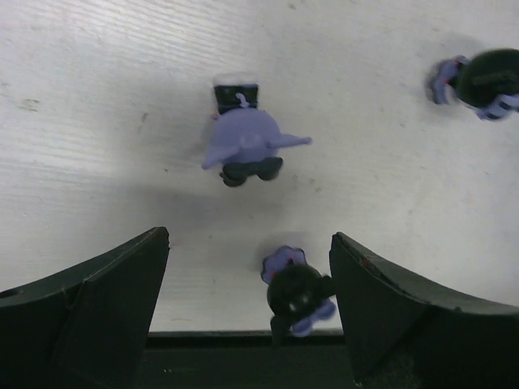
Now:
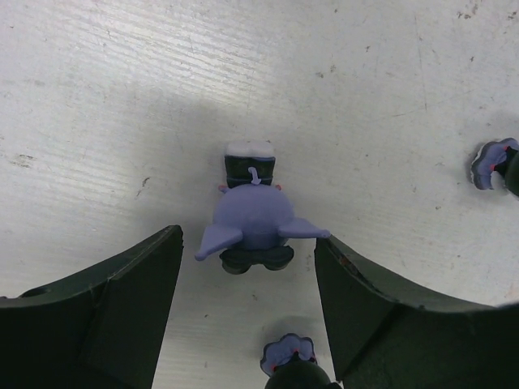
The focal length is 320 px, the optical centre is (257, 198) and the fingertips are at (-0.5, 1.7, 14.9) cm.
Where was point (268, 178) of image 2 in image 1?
[254, 103]
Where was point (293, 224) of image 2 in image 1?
[281, 138]
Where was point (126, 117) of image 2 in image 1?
[120, 59]
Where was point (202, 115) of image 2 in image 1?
[189, 51]
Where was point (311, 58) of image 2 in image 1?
out of view
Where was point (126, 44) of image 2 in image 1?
out of view
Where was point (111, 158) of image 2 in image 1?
[110, 98]
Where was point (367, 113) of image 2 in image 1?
[336, 41]
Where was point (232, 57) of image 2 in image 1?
out of view
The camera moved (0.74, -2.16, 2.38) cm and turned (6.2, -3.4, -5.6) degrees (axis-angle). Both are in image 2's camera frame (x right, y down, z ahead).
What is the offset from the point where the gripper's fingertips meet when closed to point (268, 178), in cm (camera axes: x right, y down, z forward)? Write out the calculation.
In image 1: (254, 103)
Lens distortion: small
With the camera's turn undone = (254, 103) rotated by (-6.2, 3.4, 5.6) degrees = (280, 141)
Parallax in y = 141 - 178 = -37 px
Pixels from centre = 141 - 198 = -57 px
Depth = (focal length * move down - pixels from centre * move ahead) / parallax = (320 * (-2.16) - (-57) * 2.38) / (-37) = (-691.2 - (-135.66)) / (-37) = -555.54 / (-37) = 15.0 cm
Right of the camera = (x - centre x) * depth / focal length = (268 - 257) * 15.0 / 320 = 0.5 cm
Down from the camera = (y - centre y) * depth / focal length = (178 - 198) * 15.0 / 320 = -0.9 cm
Offset = (right, down, depth) - fingertips = (0.5, -0.9, 15.0) - (-0.5, 1.7, 14.9) = (1.0, -2.6, 0.1) cm
Would closing now pinch that exact spot? no
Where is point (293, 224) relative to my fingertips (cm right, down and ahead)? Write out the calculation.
In image 1: (281, 138)
Lens distortion: small
With the camera's turn undone = (281, 138) rotated by (-6.2, 3.4, 5.6) degrees = (304, 176)
Parallax in y = 176 - 224 = -48 px
Pixels from centre = 176 - 198 = -22 px
Depth = (focal length * move down - pixels from centre * move ahead) / parallax = (320 * (-2.16) - (-22) * 2.38) / (-48) = (-691.2 - (-52.36)) / (-48) = -638.84 / (-48) = 13.3 cm
Right of the camera = (x - centre x) * depth / focal length = (293 - 257) * 13.3 / 320 = 1.5 cm
Down from the camera = (y - centre y) * depth / focal length = (224 - 198) * 13.3 / 320 = 1.1 cm
Offset = (right, down, depth) - fingertips = (1.5, 1.1, 13.3) - (-0.5, 1.7, 14.9) = (2.0, -0.6, -1.6) cm
Would closing now pinch that exact spot? maybe
